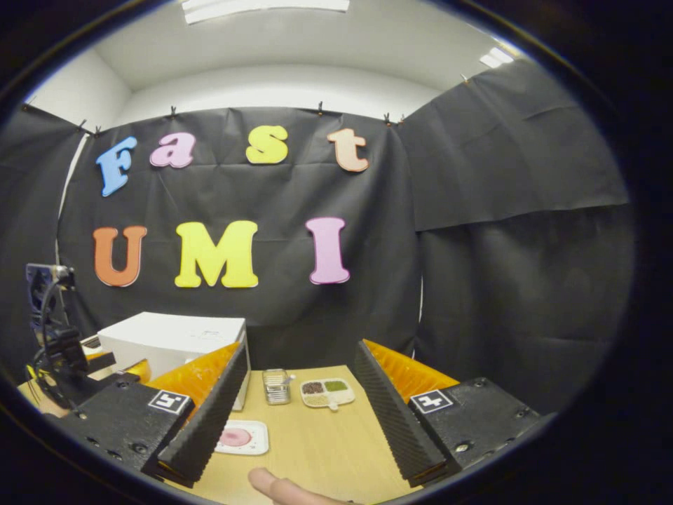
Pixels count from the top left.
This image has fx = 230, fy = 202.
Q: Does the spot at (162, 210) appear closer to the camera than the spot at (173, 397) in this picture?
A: no
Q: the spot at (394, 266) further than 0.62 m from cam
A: yes
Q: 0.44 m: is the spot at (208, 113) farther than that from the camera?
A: yes
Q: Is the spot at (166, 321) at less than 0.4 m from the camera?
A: no
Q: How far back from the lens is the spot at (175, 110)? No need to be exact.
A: 0.73 m
